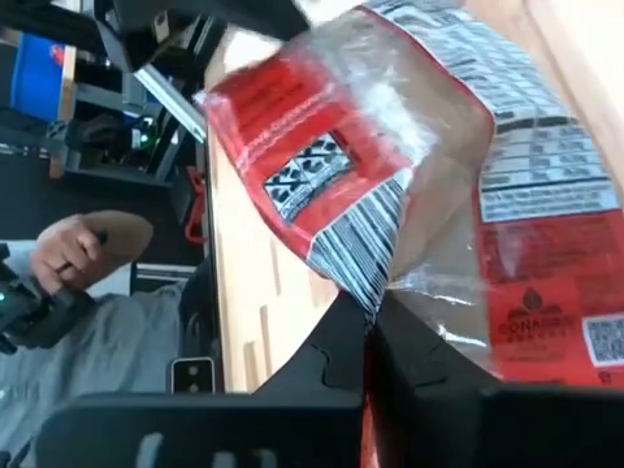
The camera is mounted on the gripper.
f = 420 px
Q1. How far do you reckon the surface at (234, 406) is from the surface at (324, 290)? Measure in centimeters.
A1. 26.6 cm

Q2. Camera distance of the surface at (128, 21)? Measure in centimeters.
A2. About 19.6 cm from the camera.

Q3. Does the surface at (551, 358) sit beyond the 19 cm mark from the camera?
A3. Nope.

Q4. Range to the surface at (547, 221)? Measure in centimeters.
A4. 11.9 cm or so.

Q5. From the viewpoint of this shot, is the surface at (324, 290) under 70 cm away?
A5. Yep.

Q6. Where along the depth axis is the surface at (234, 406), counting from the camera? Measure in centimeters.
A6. Somewhere near 3.4 cm.

